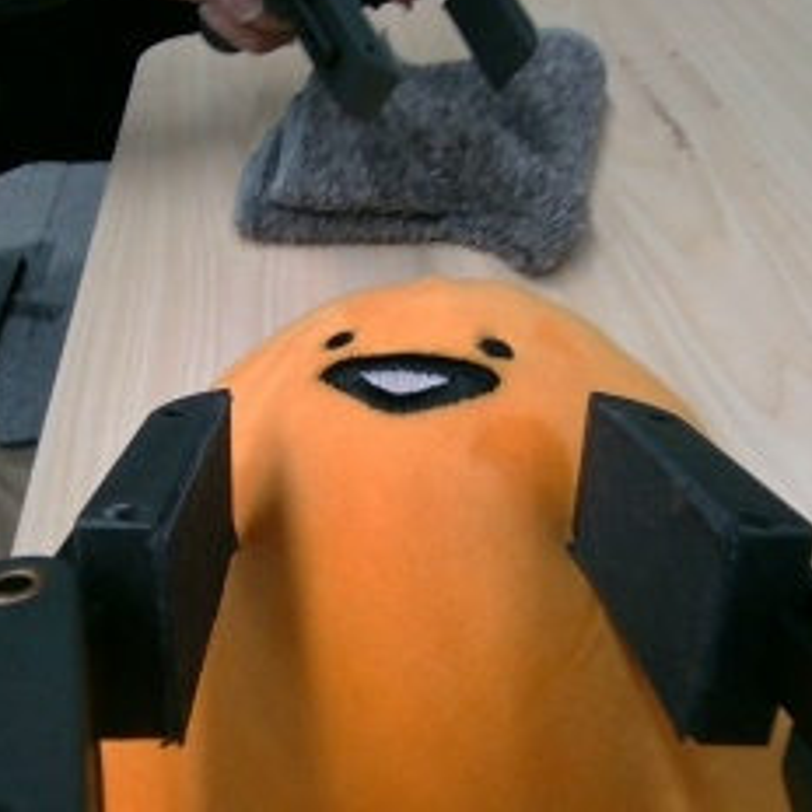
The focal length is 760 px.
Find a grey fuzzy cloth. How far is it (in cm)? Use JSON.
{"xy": [463, 173], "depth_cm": 28.9}
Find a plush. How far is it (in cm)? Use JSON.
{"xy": [421, 680], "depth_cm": 9.1}
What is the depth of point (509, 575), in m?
0.097
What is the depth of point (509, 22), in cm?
26.6
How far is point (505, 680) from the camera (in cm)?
9.1
